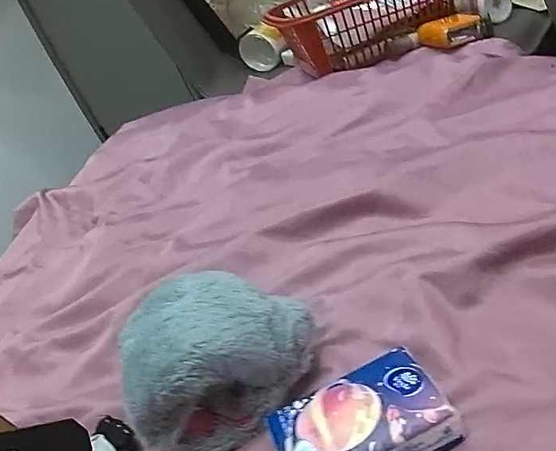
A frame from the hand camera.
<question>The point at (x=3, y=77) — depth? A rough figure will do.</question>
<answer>around 59 in</answer>
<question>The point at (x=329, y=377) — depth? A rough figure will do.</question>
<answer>around 11 in</answer>
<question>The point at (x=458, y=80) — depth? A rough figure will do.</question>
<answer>around 18 in</answer>
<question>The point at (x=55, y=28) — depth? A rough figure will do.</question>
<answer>around 60 in</answer>
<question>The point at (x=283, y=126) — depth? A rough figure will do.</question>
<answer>around 21 in</answer>
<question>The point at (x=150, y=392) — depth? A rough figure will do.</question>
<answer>around 10 in</answer>
